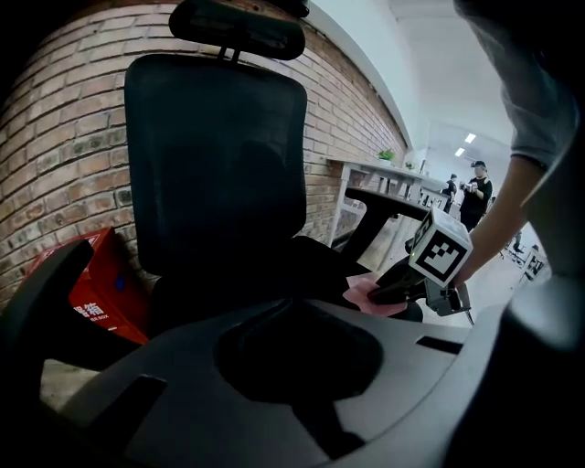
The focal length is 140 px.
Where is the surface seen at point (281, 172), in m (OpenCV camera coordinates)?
(-0.035, -0.174, 0.382)

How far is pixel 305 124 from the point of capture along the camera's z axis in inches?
22.49

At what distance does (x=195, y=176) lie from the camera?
0.254m

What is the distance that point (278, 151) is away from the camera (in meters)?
0.363

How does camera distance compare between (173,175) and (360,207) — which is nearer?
(173,175)

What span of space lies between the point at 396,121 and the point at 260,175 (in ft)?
6.758

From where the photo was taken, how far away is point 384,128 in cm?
113.0

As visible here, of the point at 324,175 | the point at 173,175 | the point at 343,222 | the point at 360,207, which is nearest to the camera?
the point at 173,175

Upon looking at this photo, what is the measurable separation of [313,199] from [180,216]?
710mm

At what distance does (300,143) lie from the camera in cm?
40.0

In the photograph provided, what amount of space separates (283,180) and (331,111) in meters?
0.634

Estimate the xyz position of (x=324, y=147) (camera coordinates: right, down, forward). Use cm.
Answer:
(17.7, -48.5, 71.1)

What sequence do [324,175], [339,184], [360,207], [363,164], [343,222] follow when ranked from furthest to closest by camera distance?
[343,222] → [339,184] → [324,175] → [360,207] → [363,164]

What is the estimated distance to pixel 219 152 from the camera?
0.274m

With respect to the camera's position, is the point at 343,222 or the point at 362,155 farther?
the point at 343,222

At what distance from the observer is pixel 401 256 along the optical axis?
1.378 metres

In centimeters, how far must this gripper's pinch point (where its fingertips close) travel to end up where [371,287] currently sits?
20.6

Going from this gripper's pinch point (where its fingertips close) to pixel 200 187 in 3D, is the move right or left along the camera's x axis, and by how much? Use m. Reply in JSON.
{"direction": "left", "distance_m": 0.214}

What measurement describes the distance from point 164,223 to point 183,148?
16.5 centimetres

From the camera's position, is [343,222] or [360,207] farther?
[343,222]

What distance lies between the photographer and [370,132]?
38.36 inches

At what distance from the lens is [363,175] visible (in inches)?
46.15

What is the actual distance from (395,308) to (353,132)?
3.575 feet

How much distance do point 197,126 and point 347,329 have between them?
0.412m

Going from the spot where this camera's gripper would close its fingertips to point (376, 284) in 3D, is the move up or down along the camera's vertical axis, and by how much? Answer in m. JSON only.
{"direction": "down", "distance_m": 0.051}

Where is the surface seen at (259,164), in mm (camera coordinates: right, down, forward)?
(-90, -178, 340)

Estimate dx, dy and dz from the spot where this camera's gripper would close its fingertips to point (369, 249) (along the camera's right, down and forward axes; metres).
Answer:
(0.865, 0.152, 1.343)
